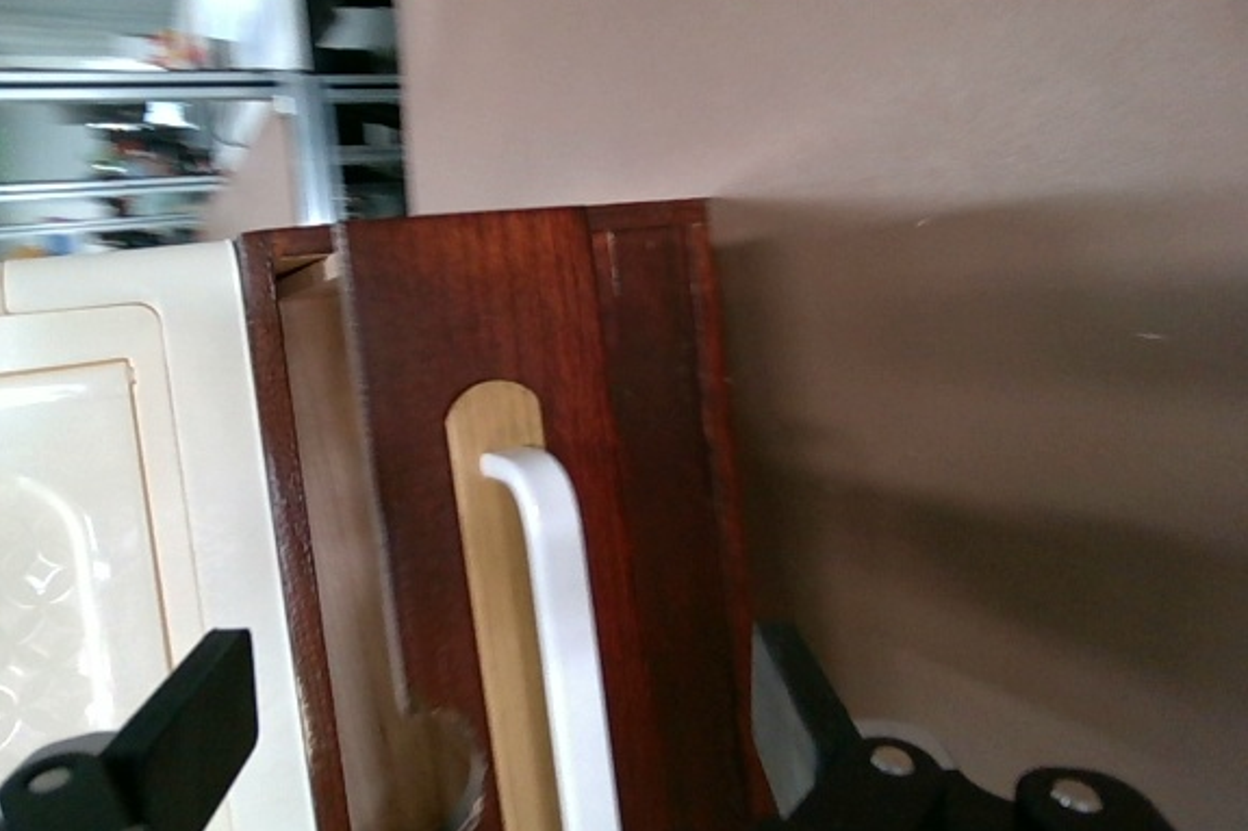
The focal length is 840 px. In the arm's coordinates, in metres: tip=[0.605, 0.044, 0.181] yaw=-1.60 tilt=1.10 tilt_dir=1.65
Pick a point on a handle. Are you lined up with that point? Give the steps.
Handle: pixel (537, 478)
Going straight down, the gripper lands at: (1079, 424)
Gap right in the picture ≈ -0.074 m
Gap up in the picture ≈ -0.015 m
Picture right, in the arm's axes = (cos(yaw), sin(yaw)) = (cos(-1.60), sin(-1.60)) = (-0.029, -1.000)
Picture up, in the arm's axes = (-sin(yaw), cos(yaw)) = (1.000, -0.029)
Move = gap right * picture right + gap up * picture up = -0.074 * (-0.029, -1.000) + (-0.015) * (1.000, -0.029) = (-0.013, 0.074) m
New position = tip + move = (0.605, 0.044) + (-0.013, 0.074) = (0.592, 0.118) m
Length of the move = sqrt((-0.013)^2 + 0.074^2) = 0.075 m
Lined up (within 0.02 m)? 0.075 >= 0.02, so no
